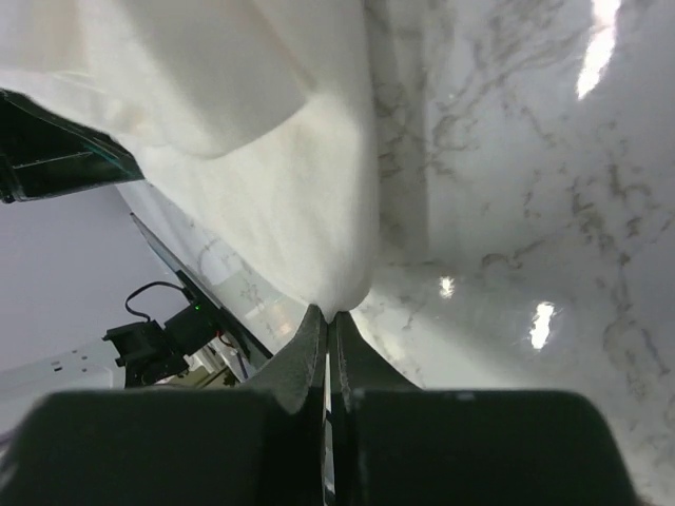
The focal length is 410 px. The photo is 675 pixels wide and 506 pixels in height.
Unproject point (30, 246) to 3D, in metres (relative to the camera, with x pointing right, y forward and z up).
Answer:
(-0.525, 0.701, 0.014)

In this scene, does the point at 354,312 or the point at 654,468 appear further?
the point at 354,312

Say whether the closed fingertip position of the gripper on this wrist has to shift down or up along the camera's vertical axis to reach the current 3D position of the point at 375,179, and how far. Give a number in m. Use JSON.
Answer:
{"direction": "up", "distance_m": 0.041}

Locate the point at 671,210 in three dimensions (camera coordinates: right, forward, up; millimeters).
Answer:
(51, 62, 7)

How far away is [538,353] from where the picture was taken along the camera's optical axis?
105mm

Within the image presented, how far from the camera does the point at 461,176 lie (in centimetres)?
9.0

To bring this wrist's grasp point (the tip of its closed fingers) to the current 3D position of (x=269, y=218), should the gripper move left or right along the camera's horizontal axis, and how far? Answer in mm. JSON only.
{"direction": "left", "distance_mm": 23}

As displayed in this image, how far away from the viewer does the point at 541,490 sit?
29mm

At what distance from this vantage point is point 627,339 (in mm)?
82

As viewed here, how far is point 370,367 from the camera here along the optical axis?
87mm

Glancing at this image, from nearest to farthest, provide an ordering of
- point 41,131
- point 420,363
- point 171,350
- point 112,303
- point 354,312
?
point 420,363 < point 354,312 < point 41,131 < point 171,350 < point 112,303

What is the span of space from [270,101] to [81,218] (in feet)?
2.555

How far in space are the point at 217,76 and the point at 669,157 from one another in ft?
0.290

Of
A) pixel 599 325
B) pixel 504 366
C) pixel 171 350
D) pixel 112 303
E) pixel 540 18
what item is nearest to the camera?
pixel 540 18

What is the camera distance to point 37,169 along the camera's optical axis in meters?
0.267

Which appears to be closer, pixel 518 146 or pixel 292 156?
pixel 518 146

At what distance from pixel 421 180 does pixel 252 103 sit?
0.147 ft

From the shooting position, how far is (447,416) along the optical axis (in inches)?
1.28

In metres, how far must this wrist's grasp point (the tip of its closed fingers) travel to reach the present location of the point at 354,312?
0.040

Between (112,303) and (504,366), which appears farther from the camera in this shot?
(112,303)

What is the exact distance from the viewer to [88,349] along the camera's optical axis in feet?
1.702

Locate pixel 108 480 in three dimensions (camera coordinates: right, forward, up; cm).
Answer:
(-1.7, 3.0, -1.6)

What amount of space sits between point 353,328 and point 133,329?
0.537 metres

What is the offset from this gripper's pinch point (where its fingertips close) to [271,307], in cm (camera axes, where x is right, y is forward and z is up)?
(-4.7, 16.5, -2.0)

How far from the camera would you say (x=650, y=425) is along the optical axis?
90 millimetres

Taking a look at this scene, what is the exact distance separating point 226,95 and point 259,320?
305 millimetres

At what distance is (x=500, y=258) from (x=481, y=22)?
0.050 metres
